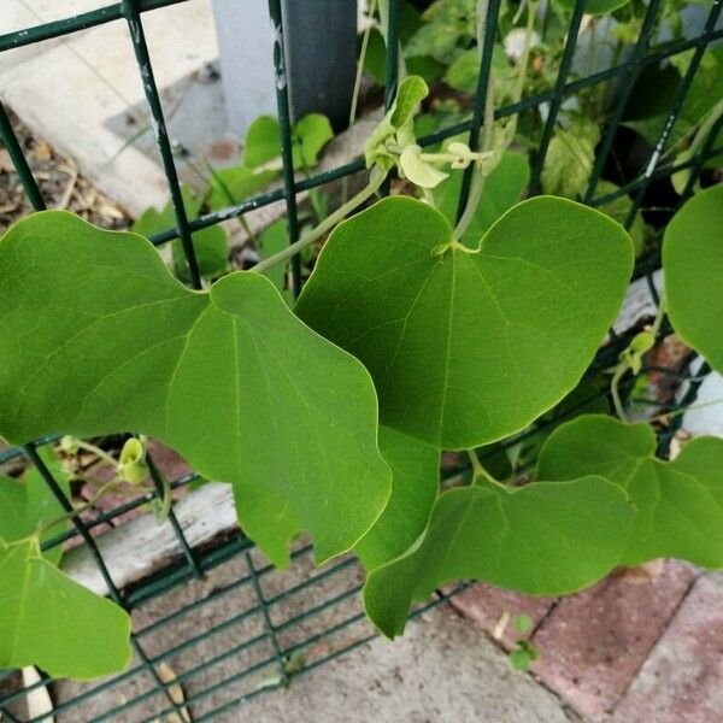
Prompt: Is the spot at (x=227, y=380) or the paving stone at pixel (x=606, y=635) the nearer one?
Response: The spot at (x=227, y=380).

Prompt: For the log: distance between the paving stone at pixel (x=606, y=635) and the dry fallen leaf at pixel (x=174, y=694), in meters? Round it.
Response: 0.30 metres.

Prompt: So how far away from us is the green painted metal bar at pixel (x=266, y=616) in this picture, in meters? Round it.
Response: 0.82 metres.

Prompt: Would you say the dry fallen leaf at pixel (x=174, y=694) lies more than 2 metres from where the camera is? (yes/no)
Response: No.

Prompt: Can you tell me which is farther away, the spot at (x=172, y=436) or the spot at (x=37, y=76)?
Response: The spot at (x=37, y=76).

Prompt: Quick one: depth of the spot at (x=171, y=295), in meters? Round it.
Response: 0.57 metres.

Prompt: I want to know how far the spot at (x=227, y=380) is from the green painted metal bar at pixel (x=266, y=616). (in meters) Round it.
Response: 0.27 metres.

